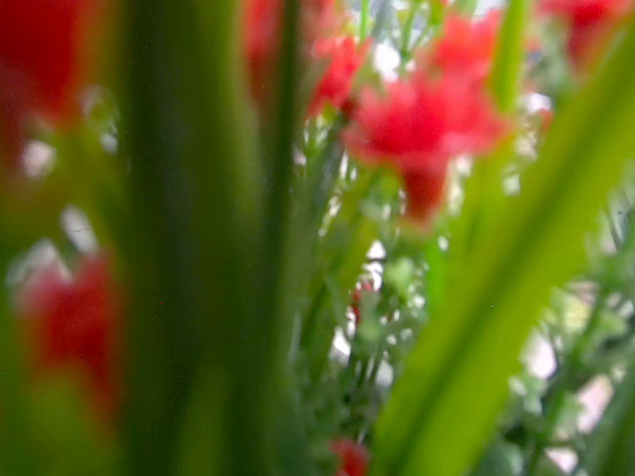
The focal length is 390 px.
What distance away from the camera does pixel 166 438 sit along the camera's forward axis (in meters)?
0.047

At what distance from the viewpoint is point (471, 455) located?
6.2cm

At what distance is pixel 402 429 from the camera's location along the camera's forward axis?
0.211ft

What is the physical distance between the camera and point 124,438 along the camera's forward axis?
0.048m

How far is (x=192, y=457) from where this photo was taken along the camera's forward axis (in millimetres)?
46

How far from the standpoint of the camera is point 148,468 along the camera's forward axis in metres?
0.048
